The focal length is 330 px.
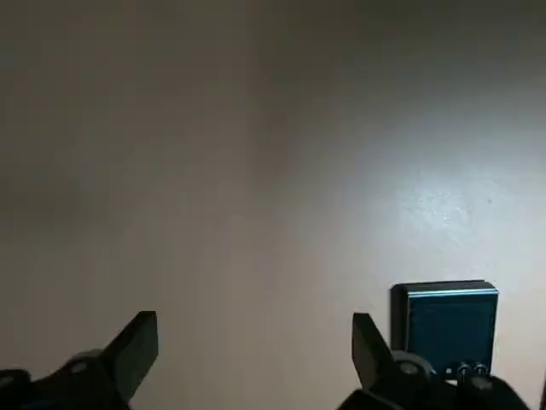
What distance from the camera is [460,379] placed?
0.278 m

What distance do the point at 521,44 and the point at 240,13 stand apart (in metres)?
0.207

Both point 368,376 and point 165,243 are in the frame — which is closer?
point 368,376

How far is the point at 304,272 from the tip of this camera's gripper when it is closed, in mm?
128

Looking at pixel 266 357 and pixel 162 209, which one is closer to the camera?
pixel 162 209

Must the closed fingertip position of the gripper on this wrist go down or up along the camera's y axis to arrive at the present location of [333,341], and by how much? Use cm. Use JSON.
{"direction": "down", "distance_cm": 6.5}

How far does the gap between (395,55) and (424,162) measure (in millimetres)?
84

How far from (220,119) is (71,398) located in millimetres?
213

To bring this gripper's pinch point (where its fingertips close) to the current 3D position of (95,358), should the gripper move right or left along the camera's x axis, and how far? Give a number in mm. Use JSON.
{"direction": "left", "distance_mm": 48}

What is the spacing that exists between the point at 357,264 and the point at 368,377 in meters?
0.169

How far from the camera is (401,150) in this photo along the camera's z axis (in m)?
0.258

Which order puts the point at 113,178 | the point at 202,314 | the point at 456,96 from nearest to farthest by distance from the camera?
the point at 456,96
the point at 113,178
the point at 202,314

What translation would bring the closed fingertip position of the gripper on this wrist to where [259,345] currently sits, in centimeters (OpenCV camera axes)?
(-0.5, 7.0, 13.8)

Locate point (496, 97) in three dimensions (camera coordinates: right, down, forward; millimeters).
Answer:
(167, -85, 248)

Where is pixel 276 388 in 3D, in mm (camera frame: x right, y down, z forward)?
(2, 164, 302)

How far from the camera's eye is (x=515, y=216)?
0.264 m

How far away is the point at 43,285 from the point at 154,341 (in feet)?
0.701

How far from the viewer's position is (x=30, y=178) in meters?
0.271

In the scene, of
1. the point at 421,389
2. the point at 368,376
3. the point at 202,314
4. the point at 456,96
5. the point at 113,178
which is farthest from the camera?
the point at 202,314

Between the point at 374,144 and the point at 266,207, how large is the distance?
0.324 feet

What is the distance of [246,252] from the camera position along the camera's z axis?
278 millimetres

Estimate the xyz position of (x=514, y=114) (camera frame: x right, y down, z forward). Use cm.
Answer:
(18.2, -7.2, 25.0)

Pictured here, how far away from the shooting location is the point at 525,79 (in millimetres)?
245

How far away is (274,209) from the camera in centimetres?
27.0

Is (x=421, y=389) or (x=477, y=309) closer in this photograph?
(x=421, y=389)

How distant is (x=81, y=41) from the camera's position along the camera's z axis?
24.9cm

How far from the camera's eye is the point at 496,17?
0.237 m
